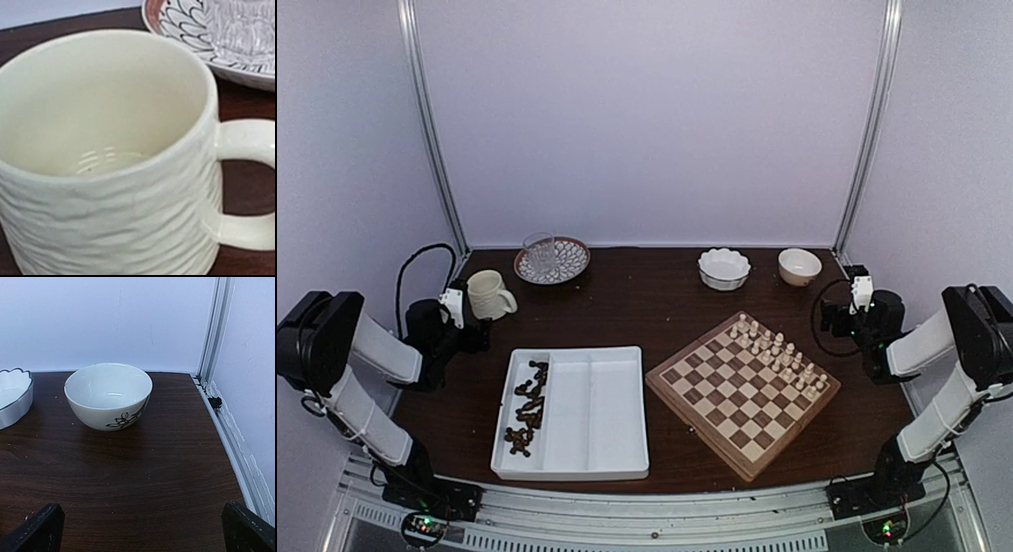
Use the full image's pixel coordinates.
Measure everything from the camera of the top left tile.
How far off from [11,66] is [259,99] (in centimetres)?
16.9

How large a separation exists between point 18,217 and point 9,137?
42mm

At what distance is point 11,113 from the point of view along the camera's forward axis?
17.0 cm

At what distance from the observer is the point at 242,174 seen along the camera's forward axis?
0.228 metres

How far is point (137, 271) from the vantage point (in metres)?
0.147

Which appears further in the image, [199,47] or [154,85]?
[199,47]

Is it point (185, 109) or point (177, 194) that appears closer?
point (177, 194)

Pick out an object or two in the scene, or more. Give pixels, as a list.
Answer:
- cream mug [105, 170]

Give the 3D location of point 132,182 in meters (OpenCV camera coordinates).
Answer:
(-0.001, 0.013, 0.125)

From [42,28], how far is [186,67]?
260 millimetres

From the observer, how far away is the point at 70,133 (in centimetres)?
19.9

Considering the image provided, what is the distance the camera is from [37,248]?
14.6 centimetres

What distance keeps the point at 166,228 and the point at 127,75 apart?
7.3 centimetres

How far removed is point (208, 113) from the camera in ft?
0.450

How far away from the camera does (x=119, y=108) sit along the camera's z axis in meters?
0.195

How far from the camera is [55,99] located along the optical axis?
0.605 ft

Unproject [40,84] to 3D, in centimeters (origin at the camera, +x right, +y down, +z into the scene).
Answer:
(-4.1, -2.3, 17.8)

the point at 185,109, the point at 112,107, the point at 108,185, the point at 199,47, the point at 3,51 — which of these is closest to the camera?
the point at 108,185
